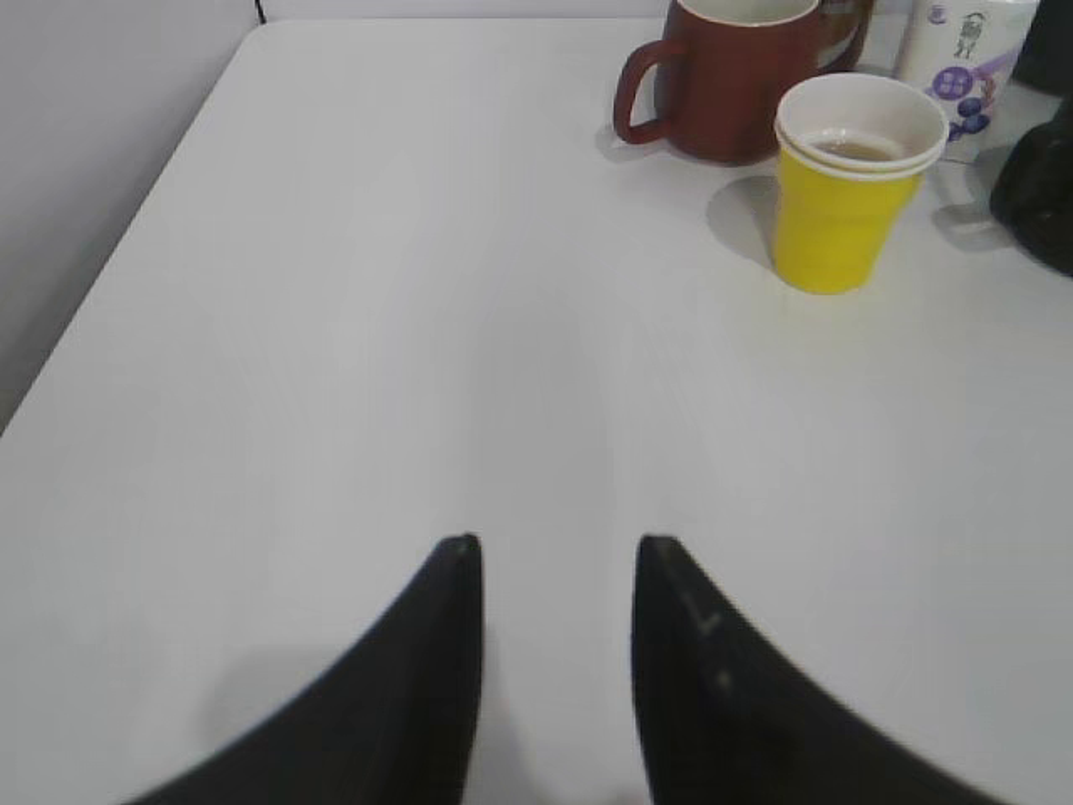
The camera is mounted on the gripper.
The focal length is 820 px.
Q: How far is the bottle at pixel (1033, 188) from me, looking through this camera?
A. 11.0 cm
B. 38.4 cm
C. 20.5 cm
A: B
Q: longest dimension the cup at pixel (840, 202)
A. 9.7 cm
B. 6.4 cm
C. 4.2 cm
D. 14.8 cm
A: A
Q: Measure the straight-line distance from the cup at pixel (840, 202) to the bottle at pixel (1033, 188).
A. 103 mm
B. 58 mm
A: A
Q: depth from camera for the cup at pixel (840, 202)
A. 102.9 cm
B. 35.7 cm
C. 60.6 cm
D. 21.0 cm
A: B
